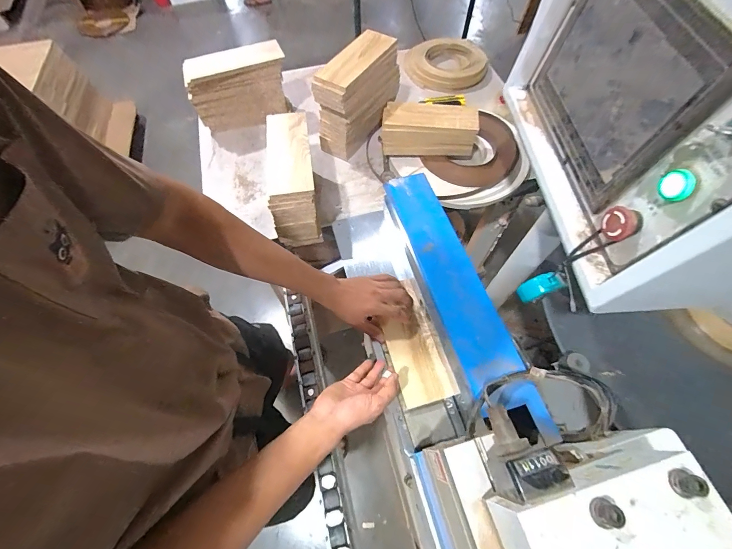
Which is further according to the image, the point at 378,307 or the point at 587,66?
the point at 378,307

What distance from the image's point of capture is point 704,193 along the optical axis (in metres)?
0.304

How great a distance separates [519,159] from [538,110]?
37.9 cm

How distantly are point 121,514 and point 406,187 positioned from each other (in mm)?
667

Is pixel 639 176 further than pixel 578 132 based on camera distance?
No

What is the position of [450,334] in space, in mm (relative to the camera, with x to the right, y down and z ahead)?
(150, 107, 578)

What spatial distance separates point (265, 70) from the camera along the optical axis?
0.883 m

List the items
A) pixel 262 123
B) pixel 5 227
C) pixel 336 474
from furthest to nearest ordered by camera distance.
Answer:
pixel 262 123 → pixel 336 474 → pixel 5 227

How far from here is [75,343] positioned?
27.6cm

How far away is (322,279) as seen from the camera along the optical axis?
0.605 metres

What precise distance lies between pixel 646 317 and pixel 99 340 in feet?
2.949

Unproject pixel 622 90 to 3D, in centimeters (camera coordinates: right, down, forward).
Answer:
(29.9, -21.5, 37.9)

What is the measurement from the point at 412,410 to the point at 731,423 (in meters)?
0.593

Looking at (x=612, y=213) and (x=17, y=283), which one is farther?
(x=612, y=213)

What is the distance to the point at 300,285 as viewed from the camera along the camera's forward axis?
22.98 inches

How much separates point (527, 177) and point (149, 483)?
0.984 m

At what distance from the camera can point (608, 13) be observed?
39.7cm

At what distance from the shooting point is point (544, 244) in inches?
25.68

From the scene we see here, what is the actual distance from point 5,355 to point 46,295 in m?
0.058

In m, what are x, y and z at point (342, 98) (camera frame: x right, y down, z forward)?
(-0.055, -0.410, 0.757)

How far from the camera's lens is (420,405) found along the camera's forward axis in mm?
591

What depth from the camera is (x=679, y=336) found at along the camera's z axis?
26.08 inches

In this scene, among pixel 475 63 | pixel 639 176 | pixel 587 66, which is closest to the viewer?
pixel 639 176
